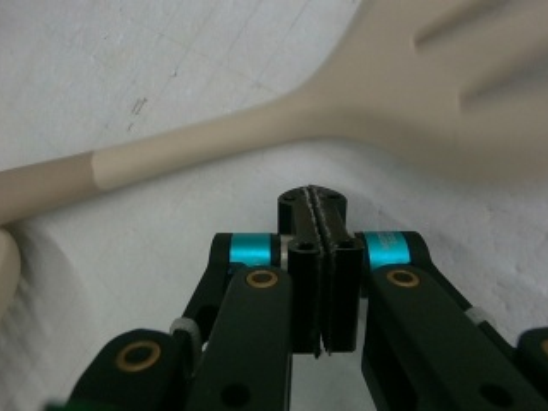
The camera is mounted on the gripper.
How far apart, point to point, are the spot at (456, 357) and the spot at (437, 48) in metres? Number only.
0.086
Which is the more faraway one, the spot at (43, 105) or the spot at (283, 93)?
spot at (43, 105)
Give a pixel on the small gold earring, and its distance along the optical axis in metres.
Small gold earring not visible
